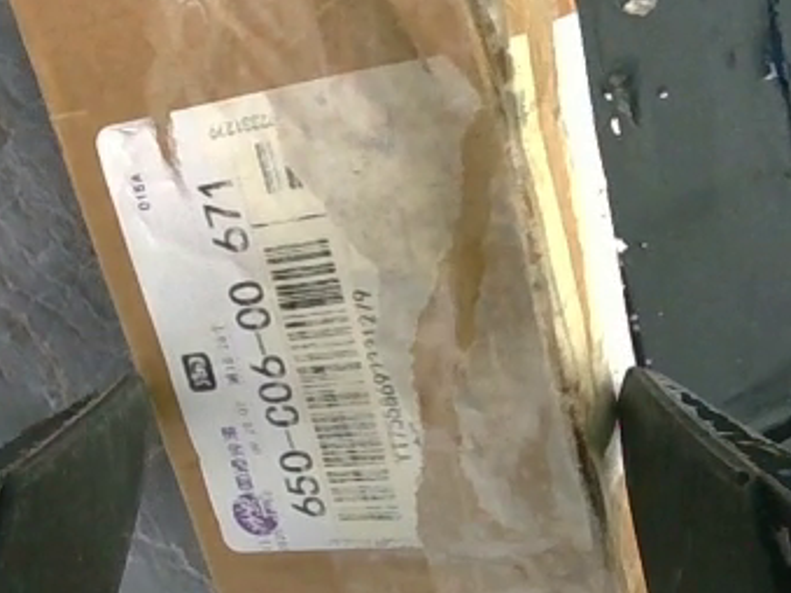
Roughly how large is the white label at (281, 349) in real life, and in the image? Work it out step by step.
Actual span ~ 7.1 cm
Endpoints: (203, 107), (345, 546)
Span in the image = sqrt((345 - 203)**2 + (546 - 107)**2) = 461 px
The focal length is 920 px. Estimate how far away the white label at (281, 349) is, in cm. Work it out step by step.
Depth = focal length * actual span / span in the image = 920 * 7.1 / 461 = 14.2 cm
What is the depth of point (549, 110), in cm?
12.8
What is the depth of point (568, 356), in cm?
12.6
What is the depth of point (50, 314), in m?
0.200
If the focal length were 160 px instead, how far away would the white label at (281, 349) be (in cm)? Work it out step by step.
Depth = focal length * actual span / span in the image = 160 * 7.1 / 461 = 2.5 cm
